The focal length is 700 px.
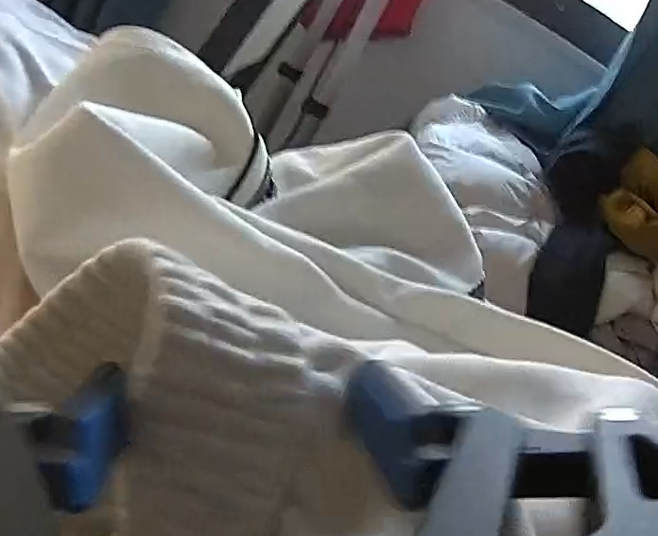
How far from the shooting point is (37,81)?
420mm

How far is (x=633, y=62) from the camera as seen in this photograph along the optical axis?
1252 mm

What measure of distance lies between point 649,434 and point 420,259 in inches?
13.70

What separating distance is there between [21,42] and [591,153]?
0.968 metres

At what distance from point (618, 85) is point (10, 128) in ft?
3.929

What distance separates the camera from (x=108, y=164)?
0.944ft

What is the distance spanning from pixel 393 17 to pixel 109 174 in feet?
4.048

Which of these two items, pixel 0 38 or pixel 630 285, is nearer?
pixel 0 38

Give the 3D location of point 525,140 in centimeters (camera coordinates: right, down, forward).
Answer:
(36.9, -23.0, 127.2)

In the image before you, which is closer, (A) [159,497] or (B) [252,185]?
(A) [159,497]

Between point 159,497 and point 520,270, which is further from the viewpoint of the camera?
point 520,270

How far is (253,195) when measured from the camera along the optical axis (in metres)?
0.395

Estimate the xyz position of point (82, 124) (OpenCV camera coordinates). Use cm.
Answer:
(-10.7, -6.2, 29.1)

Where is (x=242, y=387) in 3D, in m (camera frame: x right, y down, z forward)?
(-0.015, 0.022, 0.126)

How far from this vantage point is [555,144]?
4.196 feet

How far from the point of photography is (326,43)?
1259mm

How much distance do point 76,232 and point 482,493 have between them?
9.47 inches

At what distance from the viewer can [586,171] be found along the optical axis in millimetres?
1156

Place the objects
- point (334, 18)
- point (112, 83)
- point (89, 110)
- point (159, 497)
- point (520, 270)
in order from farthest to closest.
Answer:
point (334, 18) → point (520, 270) → point (112, 83) → point (89, 110) → point (159, 497)

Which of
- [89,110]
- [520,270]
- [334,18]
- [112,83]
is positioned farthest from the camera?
[334,18]

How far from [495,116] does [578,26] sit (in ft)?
1.398

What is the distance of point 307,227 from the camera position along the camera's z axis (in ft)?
1.329

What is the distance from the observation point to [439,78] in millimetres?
1487
